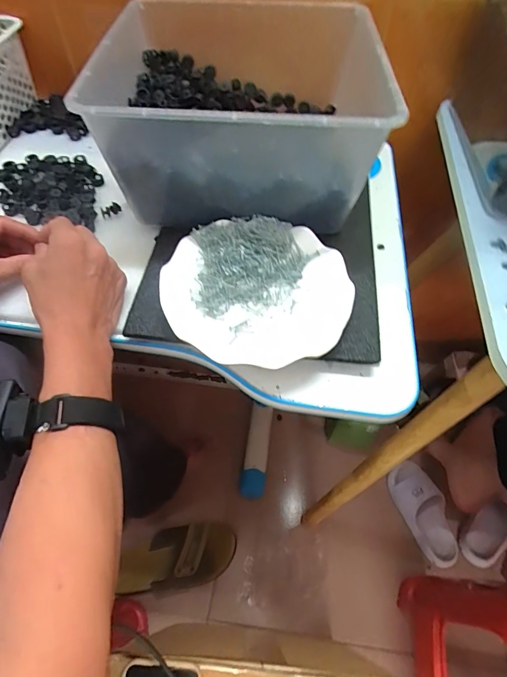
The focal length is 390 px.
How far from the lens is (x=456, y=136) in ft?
1.612

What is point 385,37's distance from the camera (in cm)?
52.8

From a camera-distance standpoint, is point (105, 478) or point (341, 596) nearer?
point (105, 478)

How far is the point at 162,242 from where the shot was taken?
0.443 m

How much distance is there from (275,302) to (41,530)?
0.266m

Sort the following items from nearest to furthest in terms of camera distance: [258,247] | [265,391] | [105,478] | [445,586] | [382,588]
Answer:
[105,478] → [265,391] → [258,247] → [445,586] → [382,588]

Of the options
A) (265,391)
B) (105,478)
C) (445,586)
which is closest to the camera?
(105,478)

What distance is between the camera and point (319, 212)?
431mm

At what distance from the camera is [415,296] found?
2.999ft

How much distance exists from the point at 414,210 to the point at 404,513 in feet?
2.235

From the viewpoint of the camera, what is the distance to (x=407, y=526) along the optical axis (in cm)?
87.3

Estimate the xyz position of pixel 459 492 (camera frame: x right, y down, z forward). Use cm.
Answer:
(39.2, 29.4, 73.4)

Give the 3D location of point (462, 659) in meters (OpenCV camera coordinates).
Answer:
(0.434, 0.665, 0.800)

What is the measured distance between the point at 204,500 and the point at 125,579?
0.217 m

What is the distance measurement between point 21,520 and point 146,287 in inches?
9.38

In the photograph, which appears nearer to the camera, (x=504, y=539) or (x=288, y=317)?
(x=288, y=317)

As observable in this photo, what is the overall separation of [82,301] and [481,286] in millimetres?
360

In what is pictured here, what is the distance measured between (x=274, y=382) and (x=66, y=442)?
0.180m

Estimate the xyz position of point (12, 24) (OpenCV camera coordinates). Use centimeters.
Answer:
(-34.7, -45.3, 55.6)

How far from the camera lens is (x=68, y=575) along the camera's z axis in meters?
0.223

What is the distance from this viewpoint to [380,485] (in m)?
0.929

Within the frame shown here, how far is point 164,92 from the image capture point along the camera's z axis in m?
0.497

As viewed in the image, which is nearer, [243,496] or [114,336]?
[114,336]
